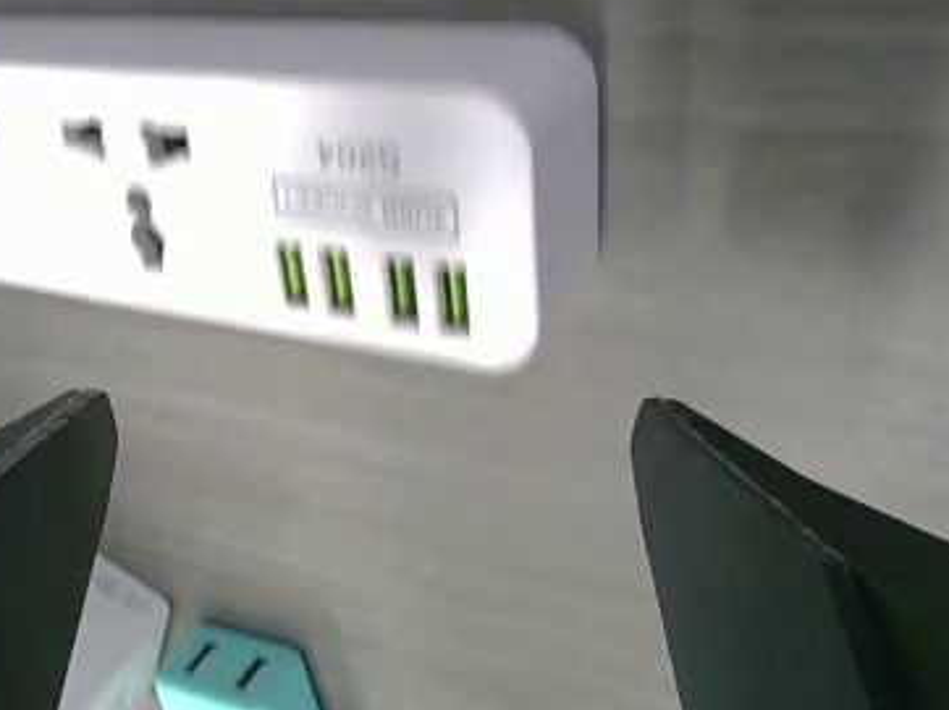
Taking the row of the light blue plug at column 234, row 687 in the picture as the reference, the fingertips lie above it.
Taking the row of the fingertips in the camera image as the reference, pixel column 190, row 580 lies below it.
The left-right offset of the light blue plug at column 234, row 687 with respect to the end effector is 3.9 centimeters left.
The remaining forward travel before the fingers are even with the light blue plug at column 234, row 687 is 1.6 centimeters.
